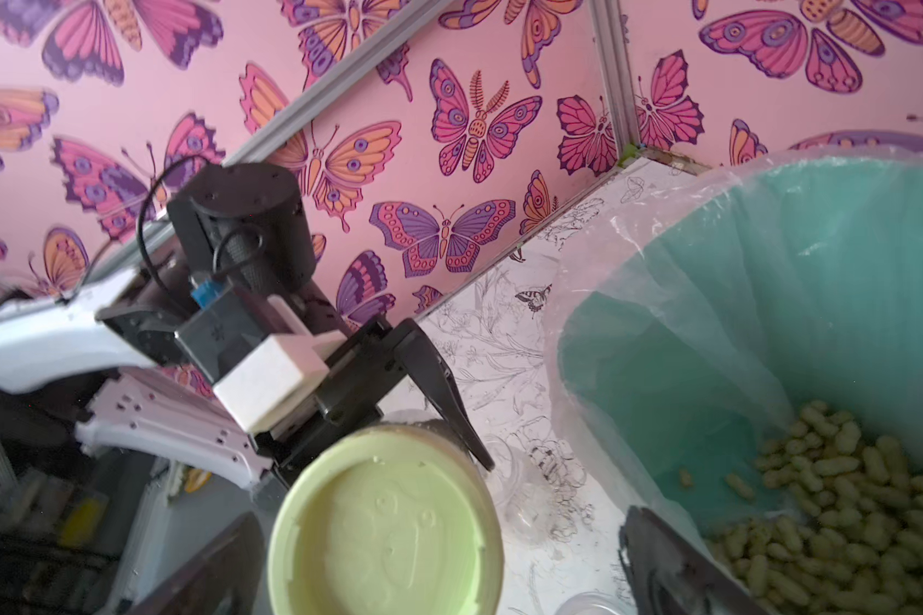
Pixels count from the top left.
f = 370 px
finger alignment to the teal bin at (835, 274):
0.25 meters right, then 0.01 meters up
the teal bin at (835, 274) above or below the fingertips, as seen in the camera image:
above
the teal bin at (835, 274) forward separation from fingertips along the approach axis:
0.17 meters
